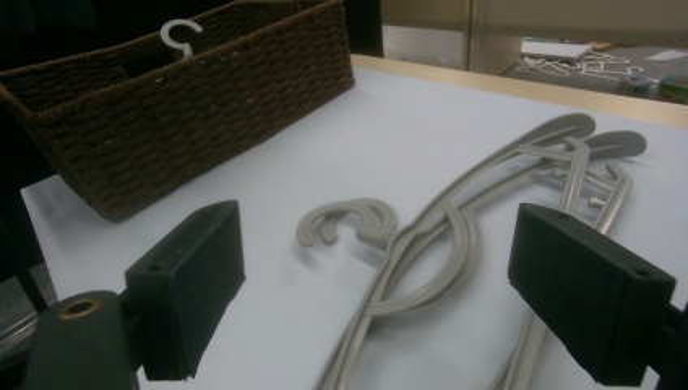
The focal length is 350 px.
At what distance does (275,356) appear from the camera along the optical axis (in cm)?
22.4

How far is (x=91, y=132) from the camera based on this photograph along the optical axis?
1.039 ft

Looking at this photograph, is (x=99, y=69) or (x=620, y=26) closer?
(x=99, y=69)

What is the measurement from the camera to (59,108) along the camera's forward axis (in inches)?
11.64

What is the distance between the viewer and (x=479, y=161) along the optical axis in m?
0.313

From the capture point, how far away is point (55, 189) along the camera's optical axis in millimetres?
431

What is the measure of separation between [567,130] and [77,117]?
440mm

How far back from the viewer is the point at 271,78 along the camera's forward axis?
1.411 feet

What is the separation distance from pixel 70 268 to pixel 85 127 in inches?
5.05

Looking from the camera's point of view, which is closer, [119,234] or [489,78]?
[119,234]

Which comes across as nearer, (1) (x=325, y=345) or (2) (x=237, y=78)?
(1) (x=325, y=345)

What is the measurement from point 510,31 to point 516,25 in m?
0.039

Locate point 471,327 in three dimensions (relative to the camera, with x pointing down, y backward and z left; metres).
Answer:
(0.082, -0.217, -0.079)

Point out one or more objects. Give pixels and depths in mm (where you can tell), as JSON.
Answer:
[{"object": "hangers", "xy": [520, 163]}, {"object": "basket", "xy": [202, 90], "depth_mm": 375}]

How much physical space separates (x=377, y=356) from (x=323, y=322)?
4.3 cm

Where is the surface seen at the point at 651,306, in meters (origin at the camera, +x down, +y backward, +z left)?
(0.021, -0.065, -0.057)

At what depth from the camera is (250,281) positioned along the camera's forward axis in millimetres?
275

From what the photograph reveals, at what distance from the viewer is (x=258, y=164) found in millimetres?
406
